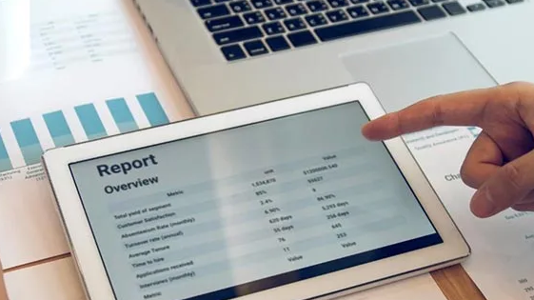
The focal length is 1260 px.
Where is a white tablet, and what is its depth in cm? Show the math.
Pixel: (243, 217)
Endpoints: (69, 238), (431, 190)
Span in the image = sqrt((431 - 69)**2 + (238 - 190)**2) = 365 px
Physical span ~ 23.7 cm
Depth = focal length * physical span / span in the image = 1260 * 23.7 / 365 = 81.8 cm
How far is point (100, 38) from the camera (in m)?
0.980
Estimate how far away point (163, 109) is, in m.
0.917
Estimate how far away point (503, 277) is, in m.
0.818
